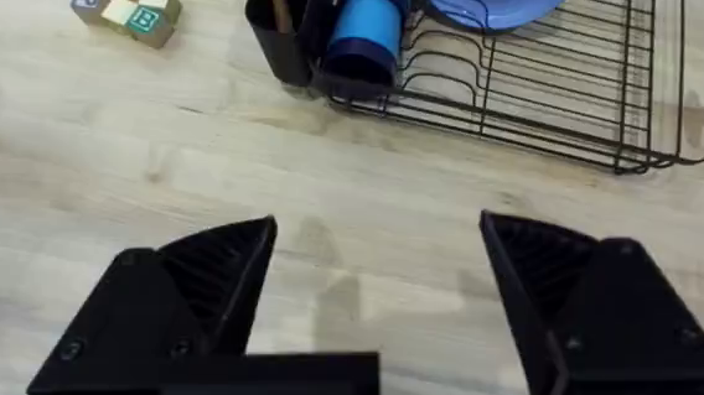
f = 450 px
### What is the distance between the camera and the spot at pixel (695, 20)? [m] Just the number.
0.556

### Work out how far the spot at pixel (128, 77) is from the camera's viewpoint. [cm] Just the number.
51.5

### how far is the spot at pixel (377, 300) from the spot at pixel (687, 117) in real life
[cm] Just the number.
42.8

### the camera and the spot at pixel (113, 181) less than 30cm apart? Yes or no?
No

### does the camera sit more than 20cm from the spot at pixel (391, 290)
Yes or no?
Yes

